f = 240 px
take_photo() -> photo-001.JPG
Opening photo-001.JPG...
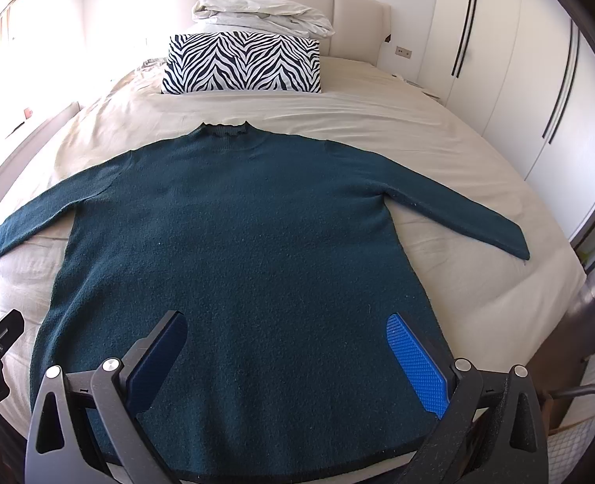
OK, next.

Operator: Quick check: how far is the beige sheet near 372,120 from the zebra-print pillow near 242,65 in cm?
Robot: 51.4 centimeters
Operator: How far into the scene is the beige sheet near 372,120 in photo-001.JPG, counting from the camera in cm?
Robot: 66.8 centimeters
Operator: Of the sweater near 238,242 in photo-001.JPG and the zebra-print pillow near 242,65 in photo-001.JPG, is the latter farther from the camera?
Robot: Yes
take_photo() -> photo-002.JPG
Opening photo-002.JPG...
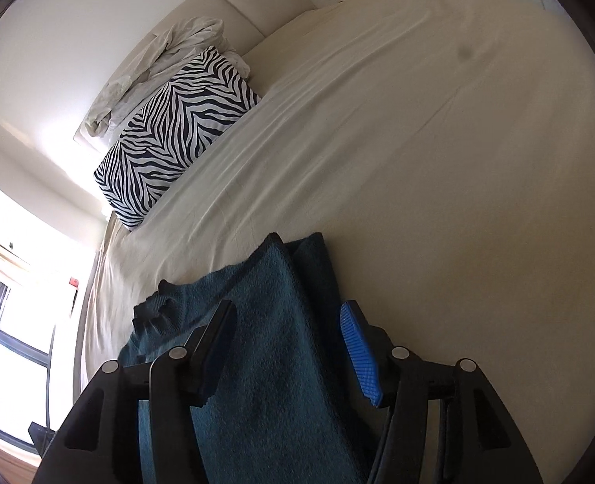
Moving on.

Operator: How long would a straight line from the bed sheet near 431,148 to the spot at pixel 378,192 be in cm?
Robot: 6.3 centimeters
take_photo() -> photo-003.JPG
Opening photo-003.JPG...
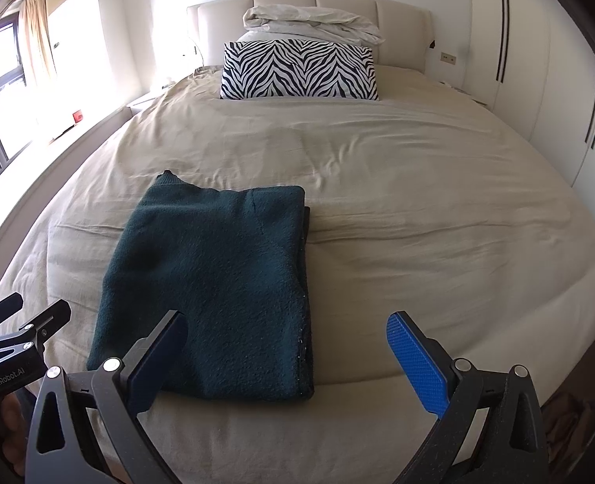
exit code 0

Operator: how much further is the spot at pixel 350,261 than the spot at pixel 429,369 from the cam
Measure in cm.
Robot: 21.4 centimeters
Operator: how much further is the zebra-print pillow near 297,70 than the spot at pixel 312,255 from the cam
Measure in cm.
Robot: 45.5 centimeters
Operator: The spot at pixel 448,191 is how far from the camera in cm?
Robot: 37.4 centimeters
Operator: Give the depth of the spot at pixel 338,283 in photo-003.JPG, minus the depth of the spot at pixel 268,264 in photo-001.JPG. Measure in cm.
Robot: -6.9 centimeters
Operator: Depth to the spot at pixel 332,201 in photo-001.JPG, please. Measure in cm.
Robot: 41.9 centimeters
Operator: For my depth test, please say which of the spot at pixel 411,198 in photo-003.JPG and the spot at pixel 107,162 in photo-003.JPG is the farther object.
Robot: The spot at pixel 107,162 in photo-003.JPG
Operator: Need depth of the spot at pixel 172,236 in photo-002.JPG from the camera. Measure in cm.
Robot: 39.8 centimeters
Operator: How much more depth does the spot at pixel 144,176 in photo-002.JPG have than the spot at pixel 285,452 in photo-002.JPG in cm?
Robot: 46.1 centimeters
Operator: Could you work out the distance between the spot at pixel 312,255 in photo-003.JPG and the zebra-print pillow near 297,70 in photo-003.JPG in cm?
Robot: 79.4 centimeters
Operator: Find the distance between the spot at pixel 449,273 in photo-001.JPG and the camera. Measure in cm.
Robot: 35.9 centimeters
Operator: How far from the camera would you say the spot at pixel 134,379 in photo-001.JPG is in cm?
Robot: 5.8 centimeters
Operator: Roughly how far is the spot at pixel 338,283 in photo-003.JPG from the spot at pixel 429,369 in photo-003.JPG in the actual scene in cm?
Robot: 19.4 centimeters
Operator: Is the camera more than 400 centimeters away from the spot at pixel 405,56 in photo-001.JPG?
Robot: No
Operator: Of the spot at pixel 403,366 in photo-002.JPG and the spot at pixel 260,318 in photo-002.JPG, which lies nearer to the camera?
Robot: The spot at pixel 403,366 in photo-002.JPG
